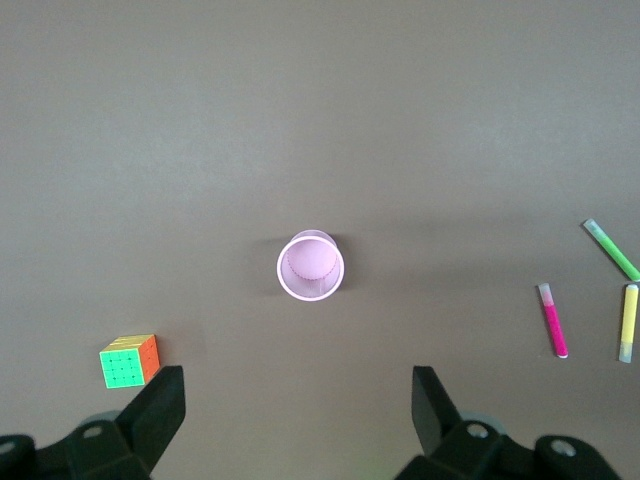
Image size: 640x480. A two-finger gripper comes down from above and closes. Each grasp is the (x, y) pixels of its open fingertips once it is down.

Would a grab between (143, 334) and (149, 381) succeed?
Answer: Yes

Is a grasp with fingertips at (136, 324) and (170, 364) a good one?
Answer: No

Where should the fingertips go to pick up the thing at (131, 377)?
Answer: [[128, 333], [141, 385]]

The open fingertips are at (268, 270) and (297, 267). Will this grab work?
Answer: Yes

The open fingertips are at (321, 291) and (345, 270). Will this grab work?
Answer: No

